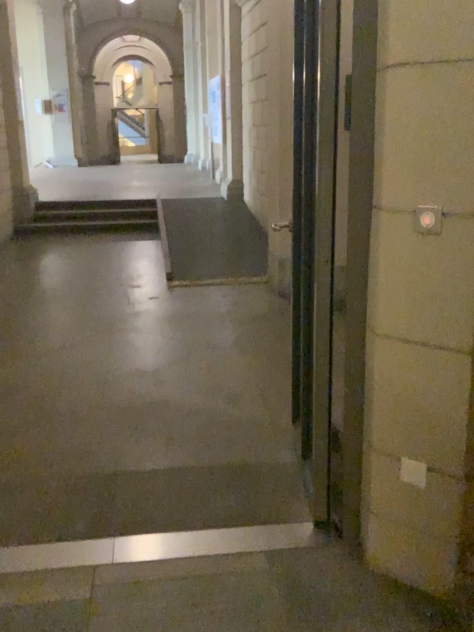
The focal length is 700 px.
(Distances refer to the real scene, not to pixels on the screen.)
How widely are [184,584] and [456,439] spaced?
1.01 metres

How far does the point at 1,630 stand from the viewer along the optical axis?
2.15 meters

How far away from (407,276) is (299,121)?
111cm

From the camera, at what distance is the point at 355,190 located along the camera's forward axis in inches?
86.2

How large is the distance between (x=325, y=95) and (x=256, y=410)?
1.97 m

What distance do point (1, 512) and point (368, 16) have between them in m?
2.25

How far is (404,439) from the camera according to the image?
7.32ft

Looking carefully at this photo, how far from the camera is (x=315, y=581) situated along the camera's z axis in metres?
2.35

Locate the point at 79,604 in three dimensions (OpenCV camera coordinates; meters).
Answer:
(-0.50, 0.92, 2.26)

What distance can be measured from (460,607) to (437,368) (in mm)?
744

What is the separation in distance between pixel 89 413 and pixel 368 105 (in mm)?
2341

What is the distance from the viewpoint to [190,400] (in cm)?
393

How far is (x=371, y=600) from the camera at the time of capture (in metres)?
2.26

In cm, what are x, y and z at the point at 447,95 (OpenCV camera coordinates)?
(58, -60, 191)

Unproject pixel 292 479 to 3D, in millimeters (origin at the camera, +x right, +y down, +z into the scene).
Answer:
(240, 703, 3026)

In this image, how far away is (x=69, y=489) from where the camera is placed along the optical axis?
116 inches

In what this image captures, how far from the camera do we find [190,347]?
4780mm

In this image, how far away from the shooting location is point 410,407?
86.3 inches
